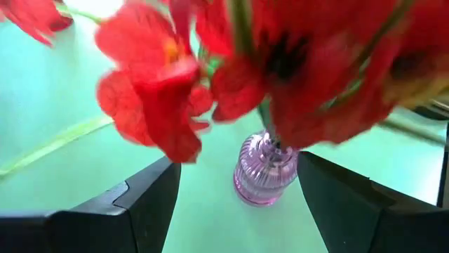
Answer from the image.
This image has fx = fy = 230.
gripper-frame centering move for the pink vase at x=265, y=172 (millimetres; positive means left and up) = [-29, -59]
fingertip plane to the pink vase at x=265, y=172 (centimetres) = 9
